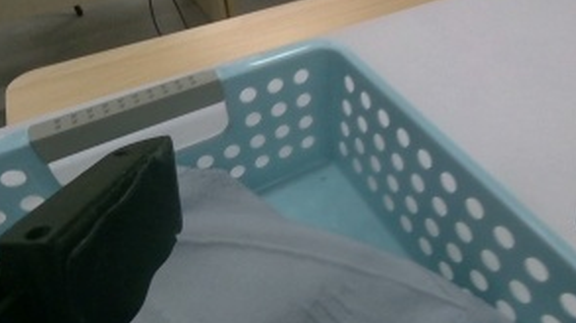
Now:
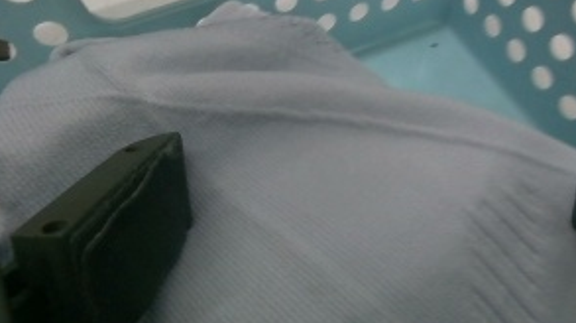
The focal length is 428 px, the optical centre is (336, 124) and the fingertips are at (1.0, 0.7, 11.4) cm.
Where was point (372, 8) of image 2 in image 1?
[272, 158]
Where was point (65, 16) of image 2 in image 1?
[44, 191]
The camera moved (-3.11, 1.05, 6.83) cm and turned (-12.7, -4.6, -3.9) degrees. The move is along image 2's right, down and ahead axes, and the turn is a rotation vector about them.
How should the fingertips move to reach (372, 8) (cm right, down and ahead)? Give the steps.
In image 1: (272, 158)
Lens distortion: small
With the camera's turn undone = (272, 158) rotated by (12.7, 4.6, 3.9) degrees = (308, 60)
Disparity in x = 308 − 372 = -64 px
Pixels from centre = 308 − 336 = -28 px
Depth = (focal length × move right − pixels from centre × move ahead) / disparity = (428 × (-3.11) − (-28) × 6.83) / (-64) = (-1331.08 − (-191.24)) / (-64) = -1139.84 / (-64) = 17.8 cm
Right of the camera = (x − centre x) × depth / focal length = (372 − 336) × 17.8 / 428 = 1.5 cm
Down from the camera = (y − centre y) × depth / focal length = (8 − 124) × 17.8 / 428 = -4.8 cm
Offset = (right, down, depth) − fingertips = (1.5, -4.8, 17.8) − (1.0, 0.7, 11.4) = (0.5, -5.5, 6.4) cm
Would closing now pinch that exact spot? no
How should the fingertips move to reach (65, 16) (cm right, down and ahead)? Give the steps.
In image 1: (44, 191)
Lens distortion: small
With the camera's turn undone = (44, 191) rotated by (12.7, 4.6, 3.9) degrees = (93, 77)
Disparity in y = 77 − 16 = 61 px
Pixels from centre = 77 − 124 = -47 px
Depth = (focal length × move down − pixels from centre × move ahead) / disparity = (428 × 1.05 − (-47) × 6.83) / 61 = (449.4 − (-321.01)) / 61 = 770.41 / 61 = 12.6 cm
Right of the camera = (x − centre x) × depth / focal length = (65 − 336) × 12.6 / 428 = -8.0 cm
Down from the camera = (y − centre y) × depth / focal length = (16 − 124) × 12.6 / 428 = -3.2 cm
Offset = (right, down, depth) − fingertips = (-8.0, -3.2, 12.6) − (1.0, 0.7, 11.4) = (-9.0, -3.9, 1.2) cm
Would closing now pinch that exact spot? no
